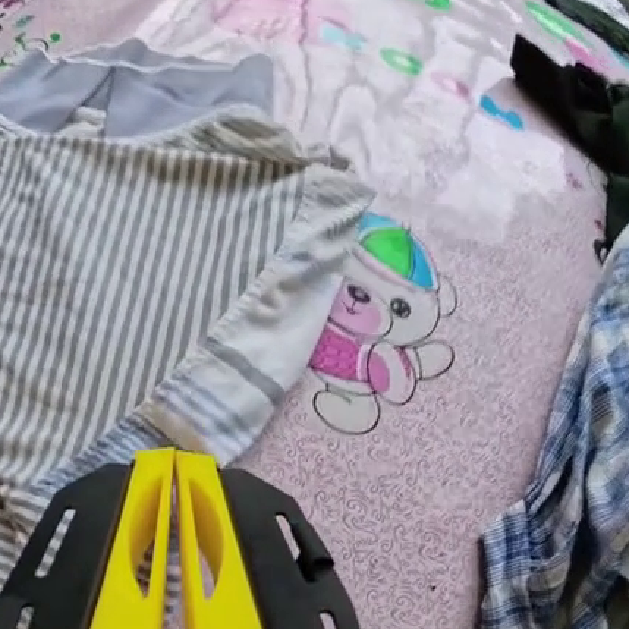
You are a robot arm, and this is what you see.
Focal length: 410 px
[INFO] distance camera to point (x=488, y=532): 216 millimetres
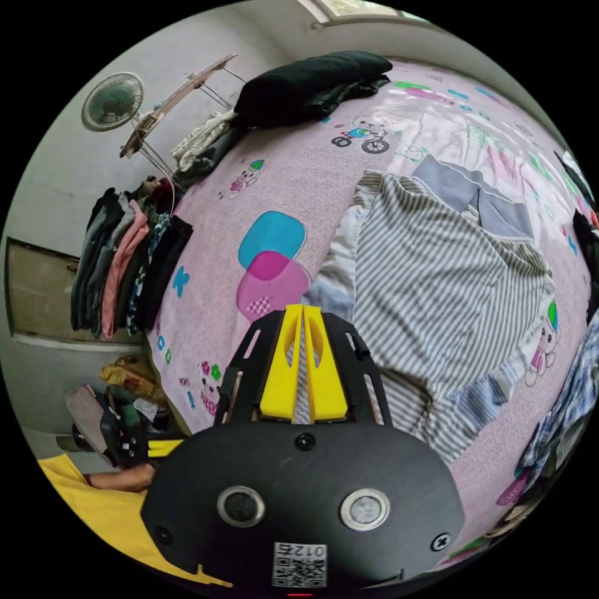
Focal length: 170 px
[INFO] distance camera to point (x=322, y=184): 276 millimetres
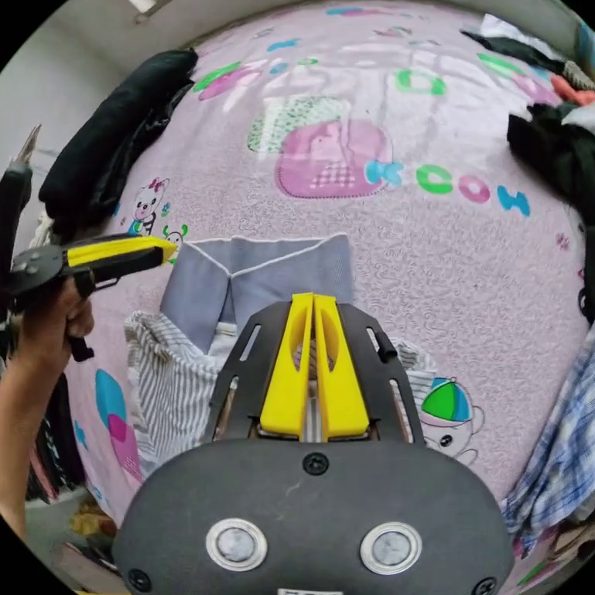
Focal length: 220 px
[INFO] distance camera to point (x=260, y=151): 253 millimetres
